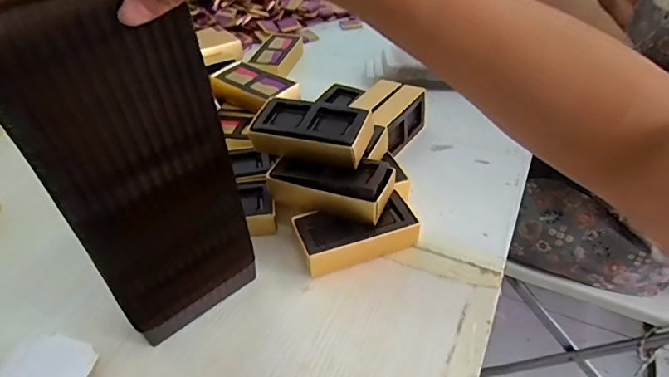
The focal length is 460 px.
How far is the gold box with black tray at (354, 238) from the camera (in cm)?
46.1
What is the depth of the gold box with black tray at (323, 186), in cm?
46.1
